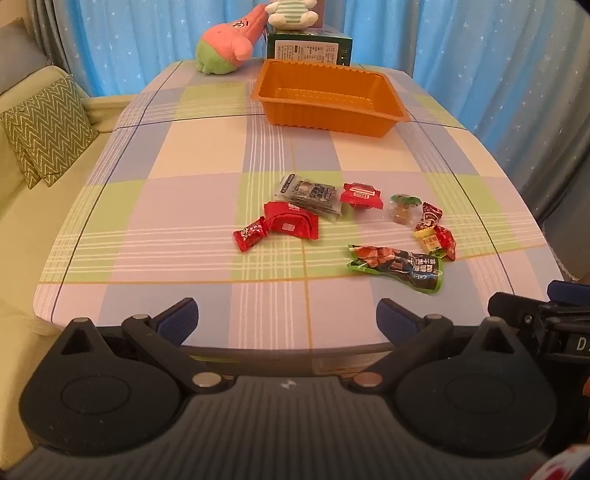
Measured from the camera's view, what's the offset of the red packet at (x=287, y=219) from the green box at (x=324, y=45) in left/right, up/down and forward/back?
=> left: 87 mm / down: 425 mm / back: 231 mm
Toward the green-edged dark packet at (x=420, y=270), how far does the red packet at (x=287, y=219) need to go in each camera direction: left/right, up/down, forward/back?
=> right: 148 mm / down: 57 mm / back: 28 mm
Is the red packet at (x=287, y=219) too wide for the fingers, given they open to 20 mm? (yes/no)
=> yes
